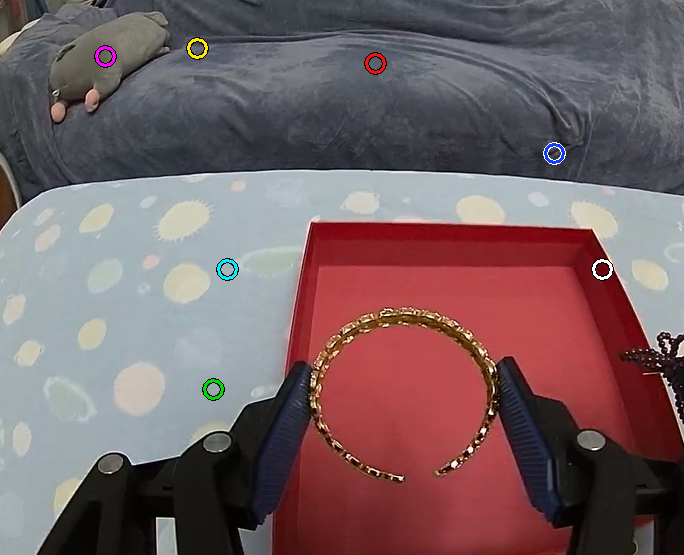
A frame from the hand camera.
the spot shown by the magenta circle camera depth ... 30 inches.
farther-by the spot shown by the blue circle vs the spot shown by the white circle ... 20 inches.
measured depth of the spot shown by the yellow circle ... 40 inches.
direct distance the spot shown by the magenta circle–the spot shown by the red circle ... 28 inches.
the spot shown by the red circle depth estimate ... 31 inches.
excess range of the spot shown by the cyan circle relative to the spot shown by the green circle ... 3 inches.
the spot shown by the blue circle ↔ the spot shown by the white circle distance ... 26 inches.
